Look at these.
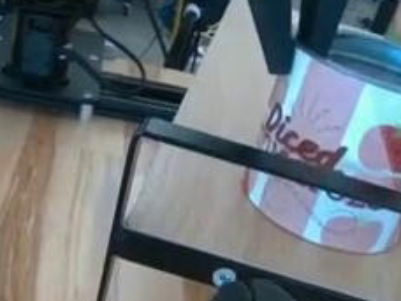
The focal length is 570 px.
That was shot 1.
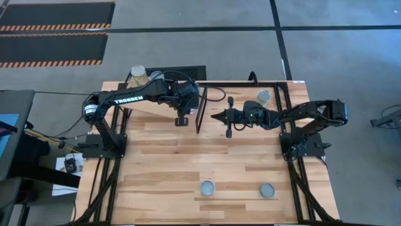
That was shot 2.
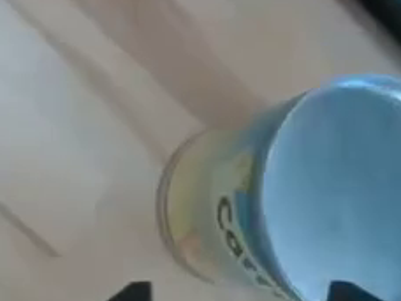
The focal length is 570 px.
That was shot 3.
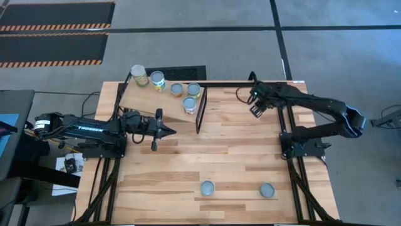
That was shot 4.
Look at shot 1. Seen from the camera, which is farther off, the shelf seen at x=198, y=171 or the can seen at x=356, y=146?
shelf
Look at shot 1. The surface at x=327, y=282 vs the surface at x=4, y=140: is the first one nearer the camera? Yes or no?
Yes.
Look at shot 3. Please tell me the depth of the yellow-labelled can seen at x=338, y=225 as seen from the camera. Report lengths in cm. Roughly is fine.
15
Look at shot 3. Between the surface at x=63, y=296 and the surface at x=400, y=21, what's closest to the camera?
surface at x=63, y=296
